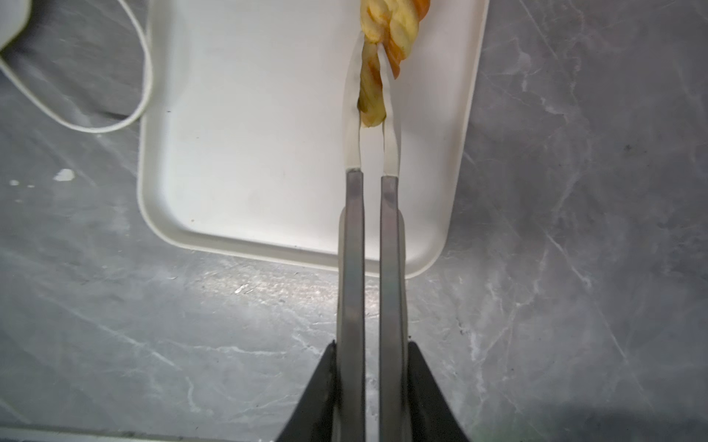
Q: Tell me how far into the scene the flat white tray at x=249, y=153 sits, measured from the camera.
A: 183 mm.
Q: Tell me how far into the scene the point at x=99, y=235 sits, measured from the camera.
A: 187 mm.
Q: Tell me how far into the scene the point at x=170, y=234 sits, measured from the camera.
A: 178 mm.
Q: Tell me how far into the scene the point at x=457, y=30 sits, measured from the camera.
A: 181 mm.
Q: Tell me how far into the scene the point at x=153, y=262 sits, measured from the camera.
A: 190 mm.
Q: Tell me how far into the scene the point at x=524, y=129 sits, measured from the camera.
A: 193 mm.
